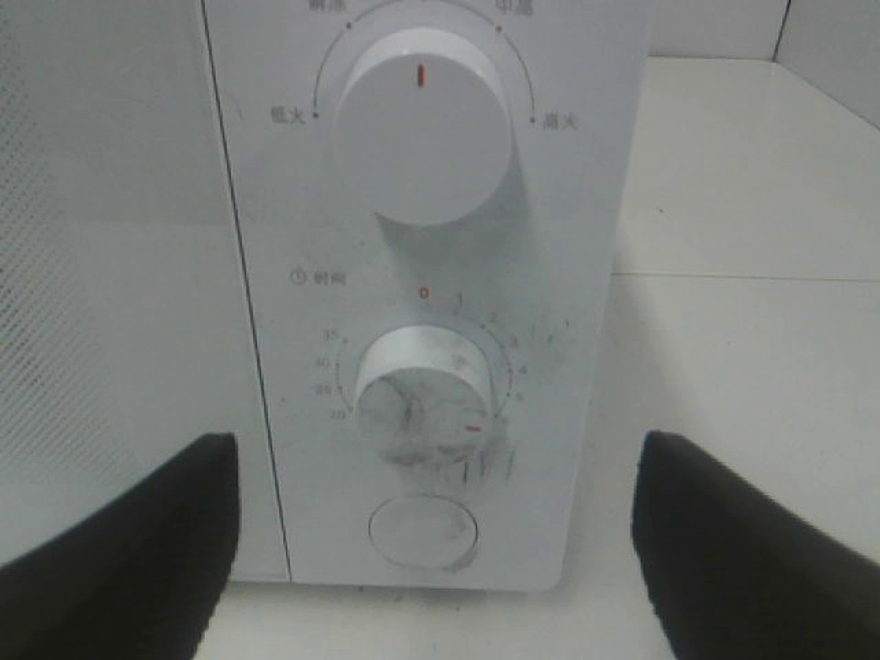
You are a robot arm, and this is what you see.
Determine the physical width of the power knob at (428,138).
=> 3.5 centimeters
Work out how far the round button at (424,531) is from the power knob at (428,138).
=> 13.8 centimeters
